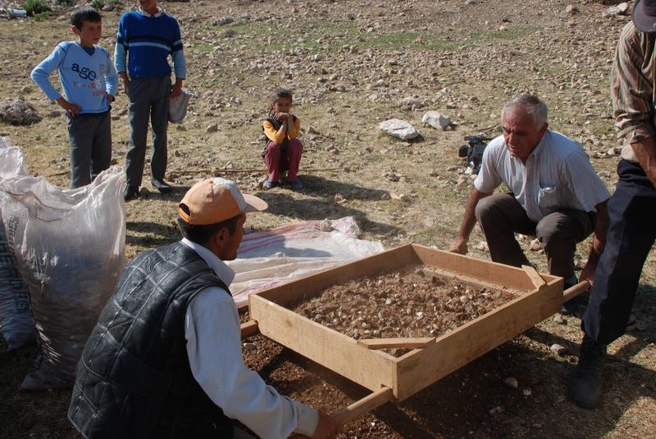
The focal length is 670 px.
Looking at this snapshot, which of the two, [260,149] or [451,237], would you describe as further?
[260,149]

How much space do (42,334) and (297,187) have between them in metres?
3.41

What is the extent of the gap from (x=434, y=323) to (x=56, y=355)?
200cm

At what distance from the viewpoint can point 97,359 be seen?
88.3 inches

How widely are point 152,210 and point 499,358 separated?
3558 millimetres

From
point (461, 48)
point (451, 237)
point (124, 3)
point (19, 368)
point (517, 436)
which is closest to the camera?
point (517, 436)

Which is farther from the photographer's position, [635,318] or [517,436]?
[635,318]

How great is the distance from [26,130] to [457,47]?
7.42 m

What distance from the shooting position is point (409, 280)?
164 inches

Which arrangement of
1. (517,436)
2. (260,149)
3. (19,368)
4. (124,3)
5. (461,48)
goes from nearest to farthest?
(517,436)
(19,368)
(260,149)
(461,48)
(124,3)

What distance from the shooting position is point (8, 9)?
1593 cm

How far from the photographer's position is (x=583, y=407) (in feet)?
11.0

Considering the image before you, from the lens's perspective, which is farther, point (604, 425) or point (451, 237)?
point (451, 237)

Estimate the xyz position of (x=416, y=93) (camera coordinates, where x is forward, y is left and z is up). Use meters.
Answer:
(9.70, -1.27, 1.81)

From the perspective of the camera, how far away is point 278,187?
22.1ft

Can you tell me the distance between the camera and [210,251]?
2340mm

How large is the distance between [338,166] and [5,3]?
44.9 ft

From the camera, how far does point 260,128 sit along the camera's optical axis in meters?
8.51

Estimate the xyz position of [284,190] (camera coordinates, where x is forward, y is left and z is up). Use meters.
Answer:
(6.66, 0.43, 0.29)

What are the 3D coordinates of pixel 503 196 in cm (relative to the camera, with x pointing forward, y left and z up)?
(442, -115, 15)

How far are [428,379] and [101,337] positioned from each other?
1.41 meters

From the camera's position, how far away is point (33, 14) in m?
15.8

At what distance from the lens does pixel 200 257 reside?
2275 mm
